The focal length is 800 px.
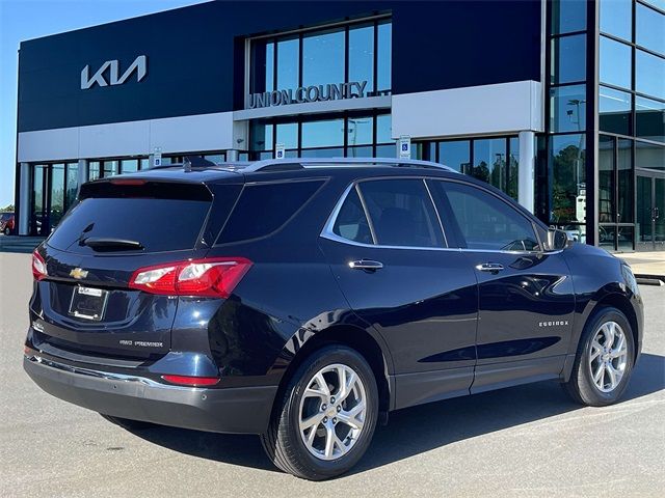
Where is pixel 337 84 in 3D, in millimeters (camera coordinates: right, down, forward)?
(161, -5681, 27484)

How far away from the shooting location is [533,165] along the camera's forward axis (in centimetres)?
2273

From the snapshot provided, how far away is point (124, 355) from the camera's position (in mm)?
4180

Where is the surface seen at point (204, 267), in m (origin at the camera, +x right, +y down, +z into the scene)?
(-0.65, 0.09, 4.05)

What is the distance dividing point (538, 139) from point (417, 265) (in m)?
19.2

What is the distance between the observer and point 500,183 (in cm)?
2364

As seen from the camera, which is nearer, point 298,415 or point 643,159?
point 298,415

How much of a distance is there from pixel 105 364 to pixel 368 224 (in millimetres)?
1719

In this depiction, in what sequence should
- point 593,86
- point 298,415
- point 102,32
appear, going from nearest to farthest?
point 298,415 → point 593,86 → point 102,32

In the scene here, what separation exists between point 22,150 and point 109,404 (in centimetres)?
3648

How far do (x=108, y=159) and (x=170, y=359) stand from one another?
32.9 metres

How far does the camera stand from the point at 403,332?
470 centimetres

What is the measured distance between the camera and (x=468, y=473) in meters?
4.54

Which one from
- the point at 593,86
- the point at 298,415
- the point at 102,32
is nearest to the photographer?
the point at 298,415

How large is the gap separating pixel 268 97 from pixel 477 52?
8870 mm

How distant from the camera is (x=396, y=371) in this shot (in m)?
4.69

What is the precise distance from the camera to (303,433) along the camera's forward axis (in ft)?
14.2

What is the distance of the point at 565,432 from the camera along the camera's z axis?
5461 millimetres

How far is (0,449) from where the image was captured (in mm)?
4918

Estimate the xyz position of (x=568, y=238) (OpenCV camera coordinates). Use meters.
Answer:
(1.79, -0.08, 6.03)

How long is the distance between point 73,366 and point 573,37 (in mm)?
21180

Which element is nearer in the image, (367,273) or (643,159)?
(367,273)

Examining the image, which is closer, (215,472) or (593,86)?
(215,472)
